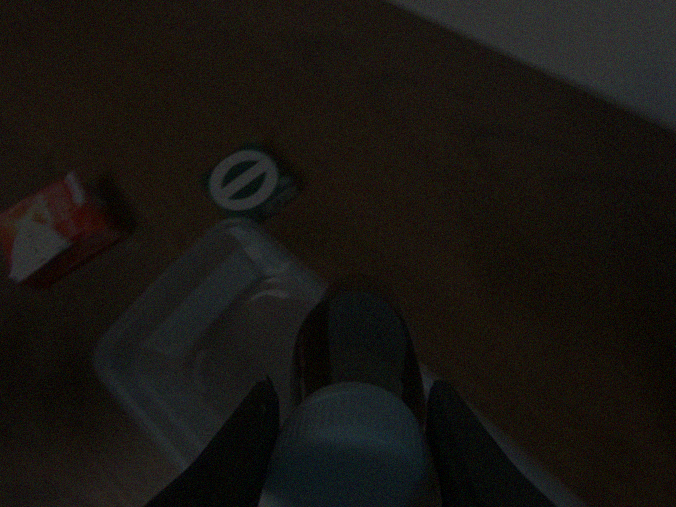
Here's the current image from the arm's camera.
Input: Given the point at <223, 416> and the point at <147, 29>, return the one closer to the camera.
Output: the point at <223, 416>
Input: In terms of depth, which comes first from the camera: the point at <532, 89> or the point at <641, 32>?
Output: the point at <641, 32>
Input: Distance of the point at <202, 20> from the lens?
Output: 19.8 inches
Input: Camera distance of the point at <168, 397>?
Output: 13.7 inches
